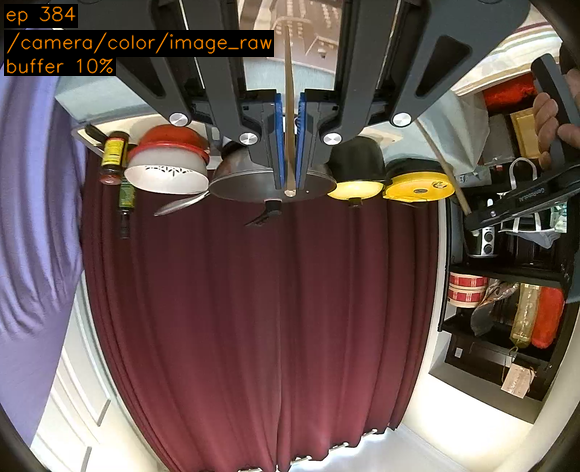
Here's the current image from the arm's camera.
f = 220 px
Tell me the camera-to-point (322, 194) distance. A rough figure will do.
60 cm

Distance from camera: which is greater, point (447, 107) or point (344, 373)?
point (344, 373)

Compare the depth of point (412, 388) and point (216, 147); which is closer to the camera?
point (216, 147)

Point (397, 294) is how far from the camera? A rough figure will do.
111 cm

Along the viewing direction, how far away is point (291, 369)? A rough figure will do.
93 cm

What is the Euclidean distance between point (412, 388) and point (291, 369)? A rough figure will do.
98 cm

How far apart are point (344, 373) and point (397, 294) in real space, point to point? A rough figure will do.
52 cm

